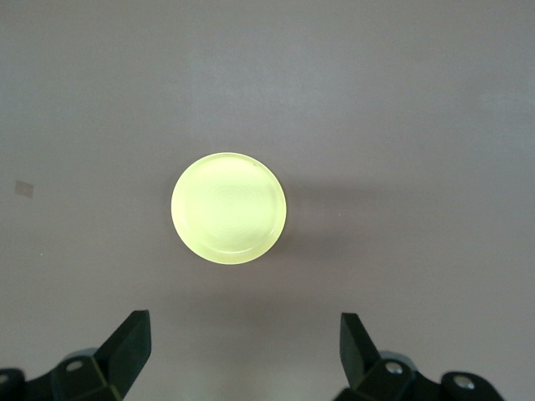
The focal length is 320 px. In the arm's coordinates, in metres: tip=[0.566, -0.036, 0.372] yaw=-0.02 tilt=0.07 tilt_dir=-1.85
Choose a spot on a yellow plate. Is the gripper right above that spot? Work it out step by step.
Yellow plate: at (227, 200)
Where the gripper would land: (264, 196)
Error right in the image ≈ -0.062 m
Error up in the image ≈ -0.006 m
Image right, in the arm's axes = (cos(yaw), sin(yaw)) = (cos(-0.02), sin(-0.02)) = (1.000, -0.020)
Image up, in the arm's axes = (-sin(yaw), cos(yaw)) = (0.020, 1.000)
Move = error right × image right + error up × image up = -0.062 × (1.000, -0.020) + (-0.006) × (0.020, 1.000) = (-0.062, -0.005) m
New position = tip + move = (0.566, -0.036) + (-0.062, -0.005) = (0.504, -0.041) m
Length of the move = √((-0.062)² + (-0.005)²) = 0.062 m
Lined up (within 0.02 m)? 0.062 ≥ 0.02, so no
